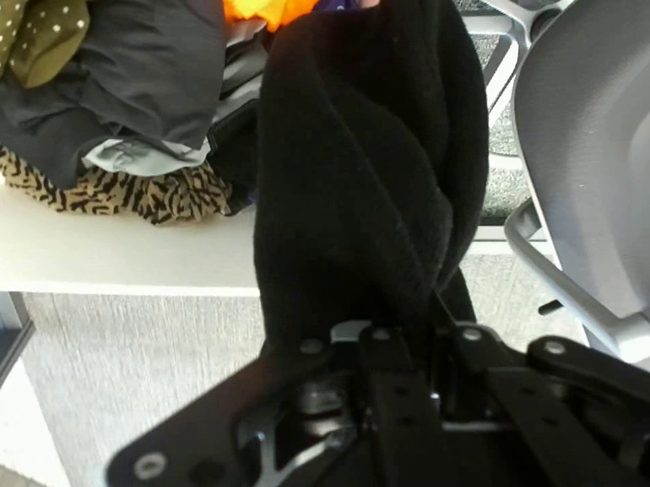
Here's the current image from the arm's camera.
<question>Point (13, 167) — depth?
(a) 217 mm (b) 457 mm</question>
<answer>b</answer>
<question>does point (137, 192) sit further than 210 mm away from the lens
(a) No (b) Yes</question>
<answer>b</answer>
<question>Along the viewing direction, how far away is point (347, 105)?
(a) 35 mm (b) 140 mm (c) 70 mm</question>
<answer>b</answer>
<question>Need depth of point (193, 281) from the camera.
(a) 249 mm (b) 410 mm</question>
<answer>b</answer>
